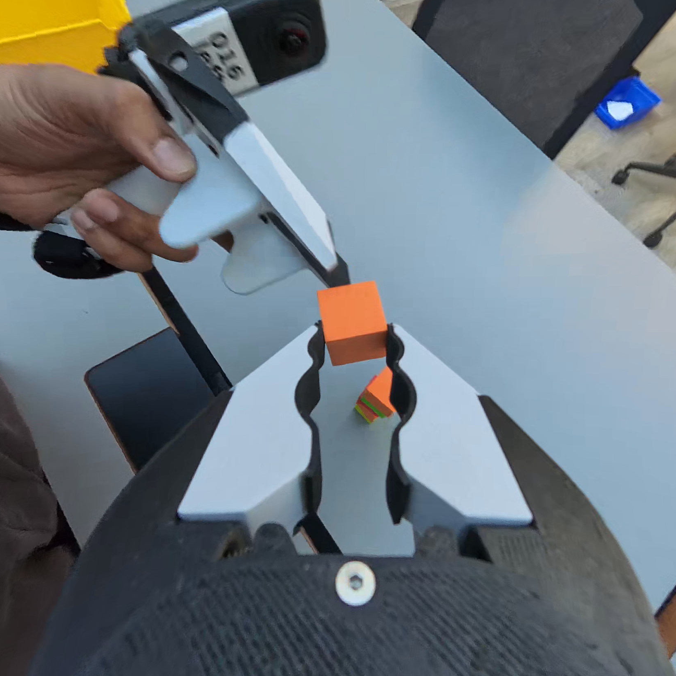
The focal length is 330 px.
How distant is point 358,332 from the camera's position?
0.432 feet

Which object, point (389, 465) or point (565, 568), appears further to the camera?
point (389, 465)

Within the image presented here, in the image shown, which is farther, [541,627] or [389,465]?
[389,465]

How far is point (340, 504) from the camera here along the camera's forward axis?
314 millimetres

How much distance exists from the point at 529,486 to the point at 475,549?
0.017m

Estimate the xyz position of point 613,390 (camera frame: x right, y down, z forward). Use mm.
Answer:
(333, 65, 374)

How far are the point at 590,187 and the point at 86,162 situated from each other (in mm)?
2143

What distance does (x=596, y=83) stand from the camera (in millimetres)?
493

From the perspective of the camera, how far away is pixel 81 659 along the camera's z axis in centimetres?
4.5

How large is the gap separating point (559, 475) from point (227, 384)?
34.0cm

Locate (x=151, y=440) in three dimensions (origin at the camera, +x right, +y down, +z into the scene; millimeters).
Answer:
(-182, 103, 330)

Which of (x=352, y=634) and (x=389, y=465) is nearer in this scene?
(x=352, y=634)

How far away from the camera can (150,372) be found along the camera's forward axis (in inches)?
14.01

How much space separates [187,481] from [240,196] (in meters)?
0.114

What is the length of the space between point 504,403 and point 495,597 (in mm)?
360

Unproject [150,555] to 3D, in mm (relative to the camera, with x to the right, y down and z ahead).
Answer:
(-32, 38, 57)

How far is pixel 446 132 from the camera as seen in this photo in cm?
52.4

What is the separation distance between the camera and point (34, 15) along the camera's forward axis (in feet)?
1.710

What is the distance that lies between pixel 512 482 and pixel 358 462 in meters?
0.283

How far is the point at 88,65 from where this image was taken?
16.94 inches

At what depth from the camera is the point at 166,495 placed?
67 mm
